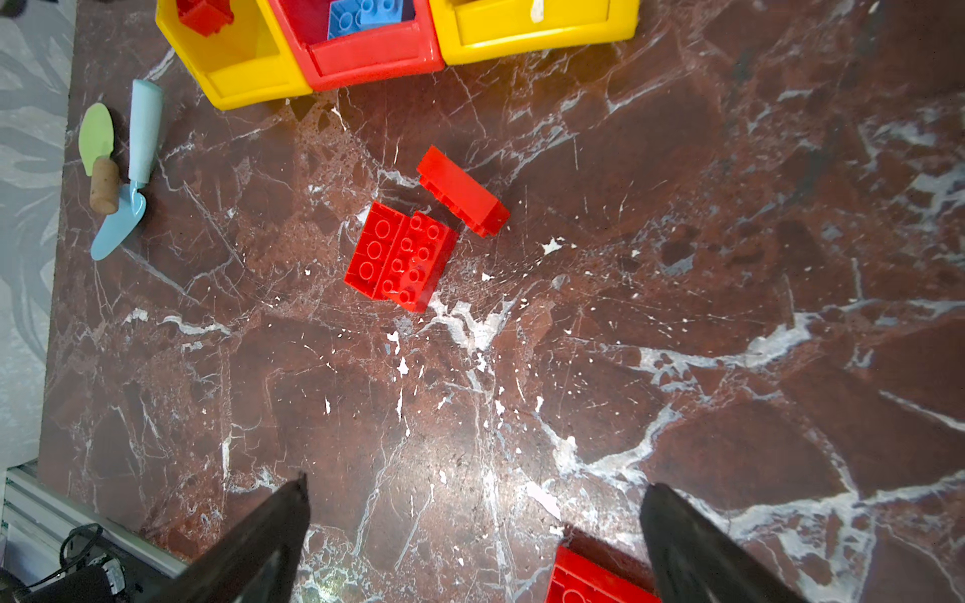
Does the studs-up red brick at column 403, row 249 stretch wider than 1 in? Return a boolean. Answer: True
please estimate depth for the pale blue trowel
I need it in inches. Tell me briefly. Answer: Looks like 15.6 in.
Guess how far the studs-up red brick at column 403, row 249 is from the lens. I need it in inches. Tell me briefly. Answer: Roughly 9.7 in from the viewpoint.
